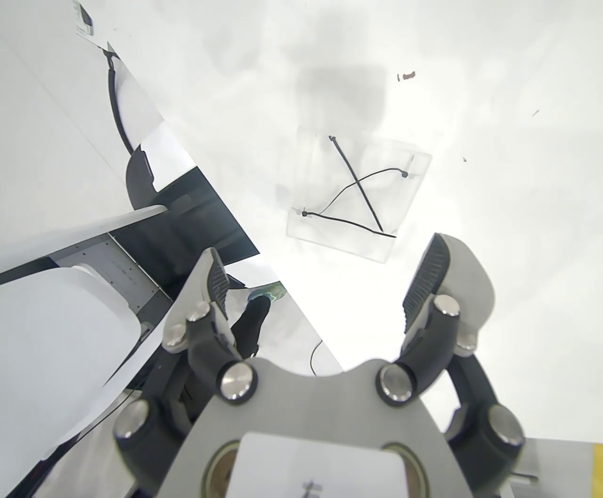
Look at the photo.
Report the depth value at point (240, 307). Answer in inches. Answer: Around 56.7 inches.
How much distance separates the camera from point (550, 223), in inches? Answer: Roughly 6.8 inches.
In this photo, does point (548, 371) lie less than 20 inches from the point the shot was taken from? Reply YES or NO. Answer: YES
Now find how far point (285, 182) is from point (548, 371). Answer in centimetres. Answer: Looks like 37.2 centimetres.
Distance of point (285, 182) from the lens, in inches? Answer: 8.5 inches, roughly.
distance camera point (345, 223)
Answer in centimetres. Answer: It's roughly 22.1 centimetres from the lens.
